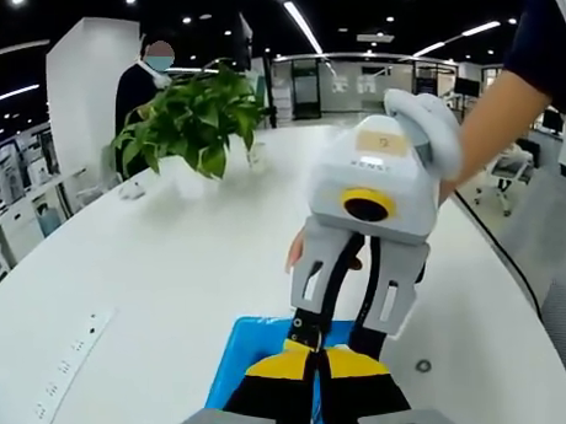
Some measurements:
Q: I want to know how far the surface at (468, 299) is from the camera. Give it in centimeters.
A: About 24.5 centimeters.
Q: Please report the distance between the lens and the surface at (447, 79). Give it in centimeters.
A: About 456.7 centimeters.
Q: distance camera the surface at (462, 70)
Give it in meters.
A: About 4.334 meters.
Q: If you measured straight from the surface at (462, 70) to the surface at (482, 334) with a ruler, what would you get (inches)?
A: About 263.4 inches.
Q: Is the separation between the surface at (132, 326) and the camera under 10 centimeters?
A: No.
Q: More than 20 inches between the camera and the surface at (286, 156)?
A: Yes.
